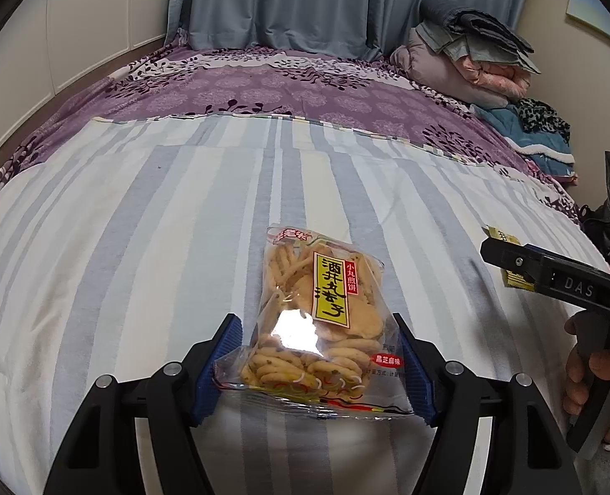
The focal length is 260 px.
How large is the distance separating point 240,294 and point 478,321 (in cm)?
15.9

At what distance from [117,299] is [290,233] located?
0.113m

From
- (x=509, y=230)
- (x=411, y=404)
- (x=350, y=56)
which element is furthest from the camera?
(x=350, y=56)

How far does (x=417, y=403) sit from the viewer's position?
6.9cm

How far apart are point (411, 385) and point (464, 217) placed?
0.672 feet

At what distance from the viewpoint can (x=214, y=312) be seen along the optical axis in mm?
130

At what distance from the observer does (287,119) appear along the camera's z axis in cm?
43.4

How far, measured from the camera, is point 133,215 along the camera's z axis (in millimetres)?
168

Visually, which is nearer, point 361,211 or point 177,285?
point 177,285

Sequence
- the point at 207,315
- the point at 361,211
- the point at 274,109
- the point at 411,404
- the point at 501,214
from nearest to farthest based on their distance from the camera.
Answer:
the point at 411,404
the point at 207,315
the point at 361,211
the point at 501,214
the point at 274,109

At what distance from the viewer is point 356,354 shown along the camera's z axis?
0.087 meters

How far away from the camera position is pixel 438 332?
0.446 ft

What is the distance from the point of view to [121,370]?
97 mm

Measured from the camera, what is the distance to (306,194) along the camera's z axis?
210 mm

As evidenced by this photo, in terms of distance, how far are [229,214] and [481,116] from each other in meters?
1.203

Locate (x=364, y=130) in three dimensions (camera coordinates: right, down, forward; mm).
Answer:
(118, -236, 465)

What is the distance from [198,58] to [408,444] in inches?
45.06

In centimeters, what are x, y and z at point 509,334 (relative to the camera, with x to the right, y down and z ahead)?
(15.1, 6.4, 13.6)

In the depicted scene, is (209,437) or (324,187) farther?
(324,187)

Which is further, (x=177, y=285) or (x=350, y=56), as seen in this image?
(x=350, y=56)

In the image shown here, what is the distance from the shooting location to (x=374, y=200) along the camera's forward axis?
8.54 inches

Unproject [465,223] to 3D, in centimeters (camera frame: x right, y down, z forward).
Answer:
(15.6, -2.4, 21.4)

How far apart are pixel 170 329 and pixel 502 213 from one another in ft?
1.184
